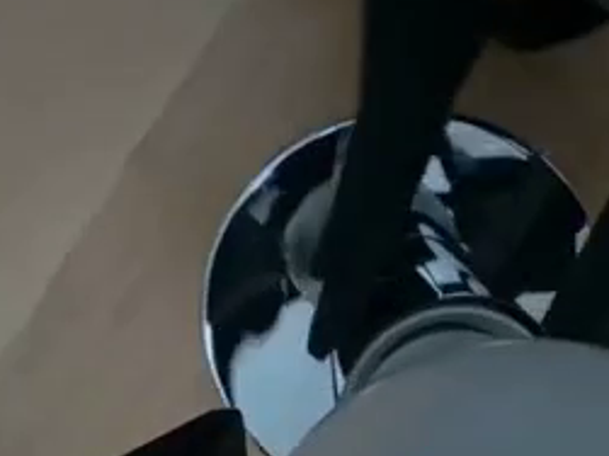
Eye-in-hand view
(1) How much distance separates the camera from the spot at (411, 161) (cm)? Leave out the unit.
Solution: 13.9
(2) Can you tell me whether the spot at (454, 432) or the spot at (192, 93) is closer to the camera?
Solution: spot at (454, 432)
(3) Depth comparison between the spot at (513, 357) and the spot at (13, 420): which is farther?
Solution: spot at (13, 420)
